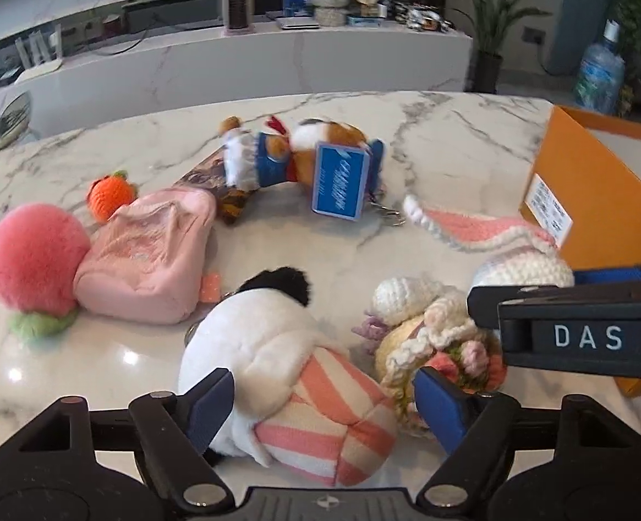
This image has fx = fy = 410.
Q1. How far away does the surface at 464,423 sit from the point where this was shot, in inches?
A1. 3.8 in.

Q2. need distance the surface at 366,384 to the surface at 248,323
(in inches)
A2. 2.2 in.

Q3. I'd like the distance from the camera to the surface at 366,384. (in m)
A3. 0.162 m.

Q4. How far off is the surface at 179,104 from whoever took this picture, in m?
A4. 1.417 m.

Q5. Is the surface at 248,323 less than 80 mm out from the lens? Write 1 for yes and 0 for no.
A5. 0

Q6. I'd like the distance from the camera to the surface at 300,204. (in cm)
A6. 36.2 cm.

